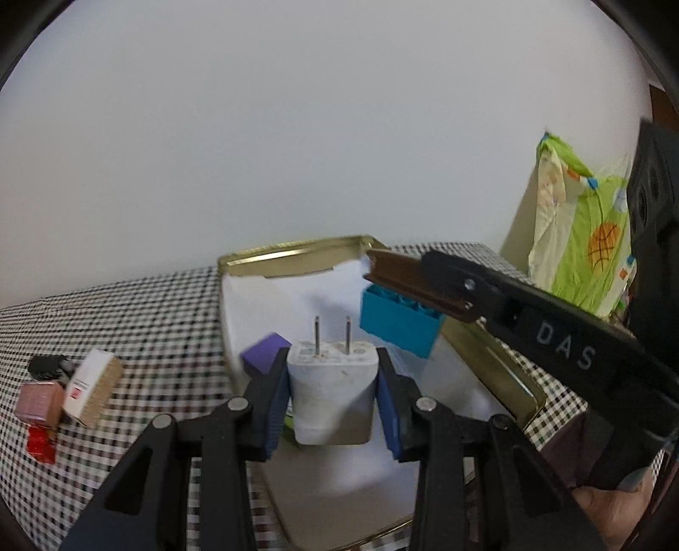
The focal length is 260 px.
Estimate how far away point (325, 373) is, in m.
0.100
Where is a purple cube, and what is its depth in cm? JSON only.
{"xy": [258, 358], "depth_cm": 18.6}
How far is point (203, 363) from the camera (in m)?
0.206
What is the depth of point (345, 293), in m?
0.296
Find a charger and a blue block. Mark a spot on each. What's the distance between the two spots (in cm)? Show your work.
Charger: pixel (333, 377), depth ≈ 10.0 cm
Blue block: pixel (390, 316), depth ≈ 18.5 cm
Gap in the image plane ≈ 4.3 cm
Depth gap = 18.5 − 10.0 = 8.5 cm
Distance = √(gap in the image plane² + depth gap²) = √(4.3² + 8.5²) = 9.5 cm
